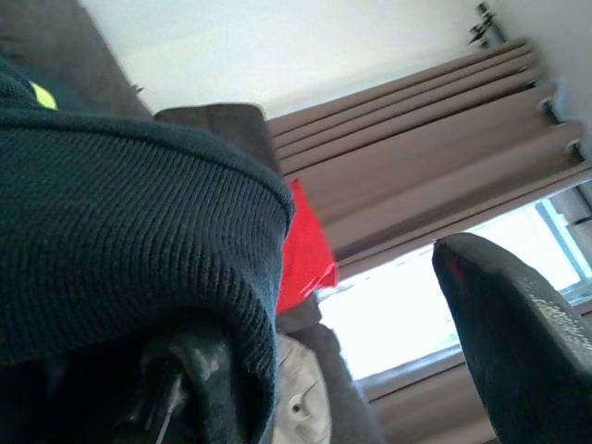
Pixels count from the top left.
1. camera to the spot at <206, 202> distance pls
Looks like 7.4 centimetres.
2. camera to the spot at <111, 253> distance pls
Looks like 6.1 centimetres.
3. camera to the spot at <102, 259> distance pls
Looks like 6.0 centimetres.
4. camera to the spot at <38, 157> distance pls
Looks like 7.0 centimetres.
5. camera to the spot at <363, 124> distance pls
Looks like 137.9 centimetres.
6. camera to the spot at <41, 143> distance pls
Looks like 7.3 centimetres.
